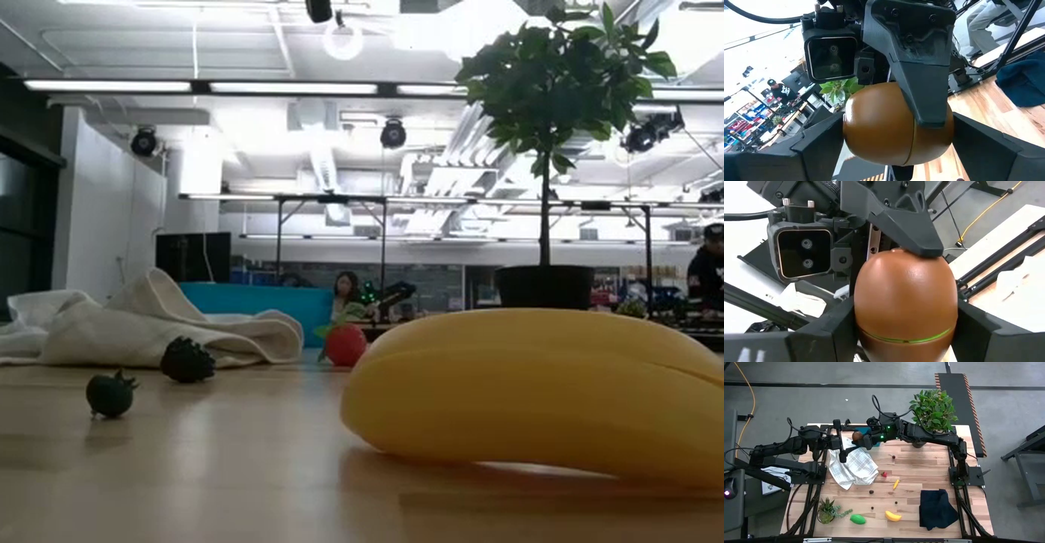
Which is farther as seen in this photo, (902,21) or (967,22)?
(967,22)

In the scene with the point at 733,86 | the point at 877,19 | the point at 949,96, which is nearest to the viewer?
the point at 877,19

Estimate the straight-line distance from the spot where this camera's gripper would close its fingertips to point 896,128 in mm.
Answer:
34

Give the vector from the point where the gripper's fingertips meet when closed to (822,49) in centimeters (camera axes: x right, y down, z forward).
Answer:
(-6.5, -5.5, 3.0)

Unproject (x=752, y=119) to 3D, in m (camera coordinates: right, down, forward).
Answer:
(-2.743, 0.578, 3.322)

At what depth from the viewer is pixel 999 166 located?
6.6 centimetres

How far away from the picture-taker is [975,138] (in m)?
0.080

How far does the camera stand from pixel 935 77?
0.256ft

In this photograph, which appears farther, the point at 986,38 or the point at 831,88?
the point at 986,38

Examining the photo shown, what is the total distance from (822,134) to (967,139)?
7.3 centimetres

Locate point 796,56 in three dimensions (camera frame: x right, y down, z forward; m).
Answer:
(-2.303, -0.913, 4.175)

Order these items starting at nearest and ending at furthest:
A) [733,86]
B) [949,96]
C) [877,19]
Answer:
[877,19], [949,96], [733,86]

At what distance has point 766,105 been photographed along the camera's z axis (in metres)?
3.576

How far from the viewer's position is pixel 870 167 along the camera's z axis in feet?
6.661

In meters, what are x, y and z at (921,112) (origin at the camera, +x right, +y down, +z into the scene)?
(0.015, 0.008, 0.067)

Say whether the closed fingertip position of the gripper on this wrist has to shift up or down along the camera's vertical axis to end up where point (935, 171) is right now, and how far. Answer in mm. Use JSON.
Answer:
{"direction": "down", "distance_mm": 227}

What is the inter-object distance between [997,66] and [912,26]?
683mm

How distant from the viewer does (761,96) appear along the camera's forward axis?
3.625 meters

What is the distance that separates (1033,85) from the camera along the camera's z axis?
0.487 meters

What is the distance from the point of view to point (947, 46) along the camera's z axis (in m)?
0.093

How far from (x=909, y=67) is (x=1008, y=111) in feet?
1.856

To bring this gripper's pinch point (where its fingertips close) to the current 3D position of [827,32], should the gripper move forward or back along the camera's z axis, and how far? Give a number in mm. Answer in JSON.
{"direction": "forward", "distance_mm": 24}

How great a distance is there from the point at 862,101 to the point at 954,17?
7.8cm

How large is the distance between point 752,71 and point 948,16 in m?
4.692

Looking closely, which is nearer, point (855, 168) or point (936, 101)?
point (936, 101)

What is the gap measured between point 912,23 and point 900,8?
0.45 inches

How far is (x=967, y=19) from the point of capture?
6.947 ft
